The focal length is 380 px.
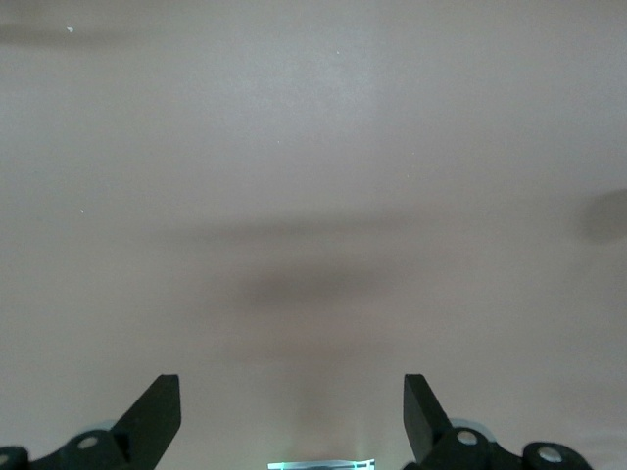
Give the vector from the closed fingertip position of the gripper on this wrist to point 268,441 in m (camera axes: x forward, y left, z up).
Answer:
(0.515, 0.075, -0.301)

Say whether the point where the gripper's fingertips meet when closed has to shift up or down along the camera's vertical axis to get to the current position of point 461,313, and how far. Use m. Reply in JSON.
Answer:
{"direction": "down", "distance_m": 0.060}

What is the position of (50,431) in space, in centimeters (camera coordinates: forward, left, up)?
(65.8, 46.5, -33.6)

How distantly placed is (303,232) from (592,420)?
2.079 ft

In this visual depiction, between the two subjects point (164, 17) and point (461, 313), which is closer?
point (164, 17)

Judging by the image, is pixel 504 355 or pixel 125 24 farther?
pixel 504 355

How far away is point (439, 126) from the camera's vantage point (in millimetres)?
541

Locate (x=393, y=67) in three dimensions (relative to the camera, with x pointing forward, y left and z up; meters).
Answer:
(0.518, -0.105, 0.236)

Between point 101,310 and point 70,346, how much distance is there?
0.087 metres

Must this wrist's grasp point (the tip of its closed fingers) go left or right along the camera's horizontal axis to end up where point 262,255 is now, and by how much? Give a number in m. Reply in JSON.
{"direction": "left", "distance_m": 0.073}

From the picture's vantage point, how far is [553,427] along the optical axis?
0.689 metres

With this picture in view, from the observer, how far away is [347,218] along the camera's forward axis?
0.573 meters

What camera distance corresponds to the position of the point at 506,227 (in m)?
0.584

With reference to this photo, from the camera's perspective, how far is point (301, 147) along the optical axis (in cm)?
54.3

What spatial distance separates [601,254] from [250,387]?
0.614 m

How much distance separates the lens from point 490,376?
0.655 metres

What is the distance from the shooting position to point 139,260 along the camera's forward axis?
582mm

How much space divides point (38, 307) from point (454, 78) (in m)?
0.717

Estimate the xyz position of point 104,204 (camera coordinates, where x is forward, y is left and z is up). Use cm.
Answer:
(55.6, 31.3, 5.2)

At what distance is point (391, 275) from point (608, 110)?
1.286 feet

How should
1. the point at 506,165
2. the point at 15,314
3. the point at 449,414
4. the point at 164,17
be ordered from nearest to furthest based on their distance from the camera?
the point at 164,17, the point at 506,165, the point at 15,314, the point at 449,414

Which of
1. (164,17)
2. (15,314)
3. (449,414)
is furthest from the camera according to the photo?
(449,414)

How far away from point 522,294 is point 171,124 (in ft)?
1.969

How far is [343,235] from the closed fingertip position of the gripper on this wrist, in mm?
424

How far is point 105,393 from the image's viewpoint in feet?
2.105

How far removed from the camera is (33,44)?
498 mm

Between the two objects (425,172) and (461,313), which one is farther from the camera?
(461,313)
